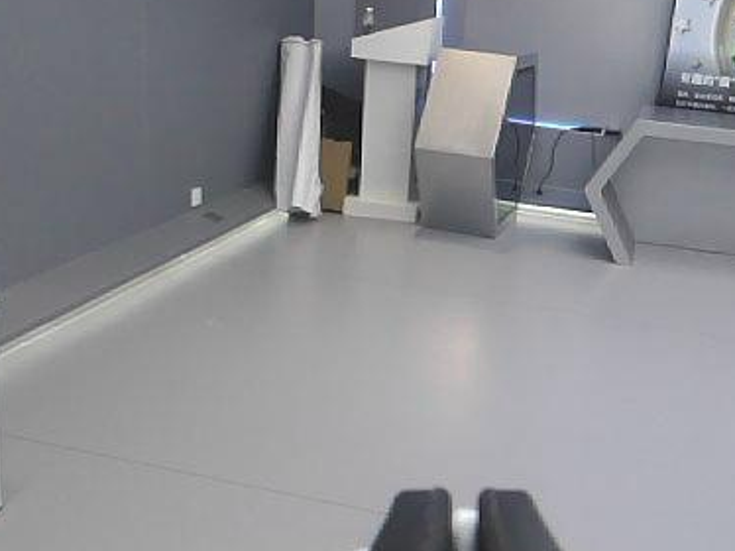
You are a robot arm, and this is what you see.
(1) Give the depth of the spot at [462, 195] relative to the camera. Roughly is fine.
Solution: 511cm
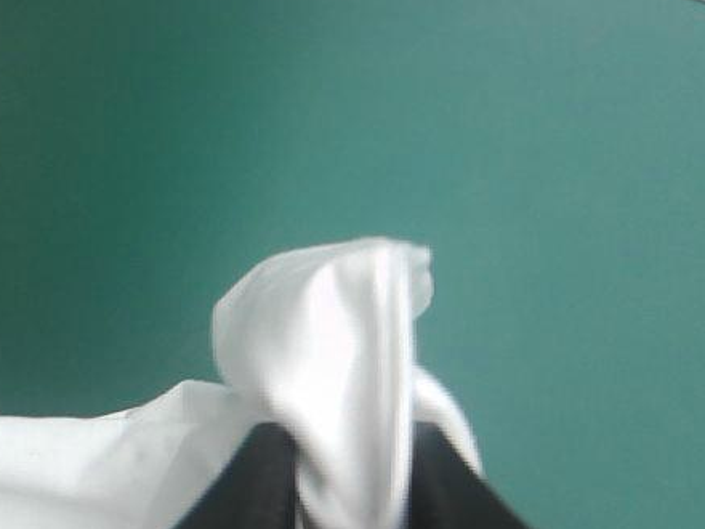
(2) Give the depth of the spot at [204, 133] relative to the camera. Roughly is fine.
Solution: 32cm
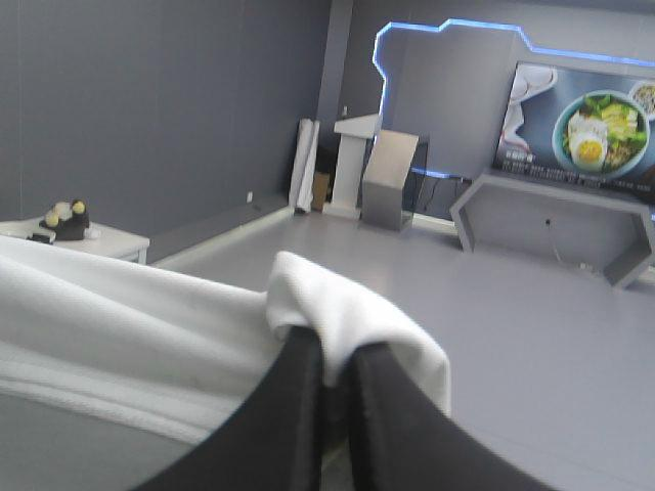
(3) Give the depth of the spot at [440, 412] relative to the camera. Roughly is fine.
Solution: 8cm
